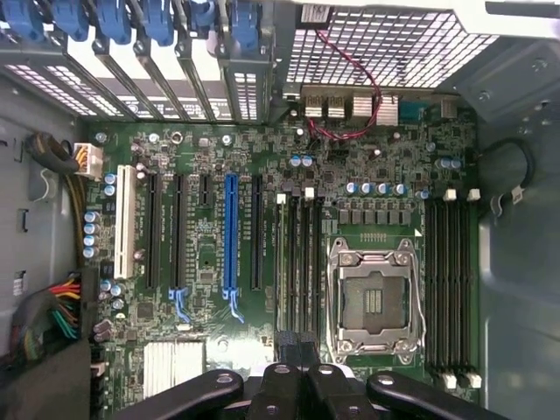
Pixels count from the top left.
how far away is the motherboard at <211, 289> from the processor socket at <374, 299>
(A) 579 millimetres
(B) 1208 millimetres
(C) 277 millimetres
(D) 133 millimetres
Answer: (D)
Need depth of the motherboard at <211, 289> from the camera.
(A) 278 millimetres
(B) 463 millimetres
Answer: (A)
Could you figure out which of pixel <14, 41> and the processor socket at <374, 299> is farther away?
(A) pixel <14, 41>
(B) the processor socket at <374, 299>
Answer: (B)
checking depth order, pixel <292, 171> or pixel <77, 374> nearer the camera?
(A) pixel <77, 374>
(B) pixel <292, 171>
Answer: (A)
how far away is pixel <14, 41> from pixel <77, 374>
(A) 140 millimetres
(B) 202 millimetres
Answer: (B)
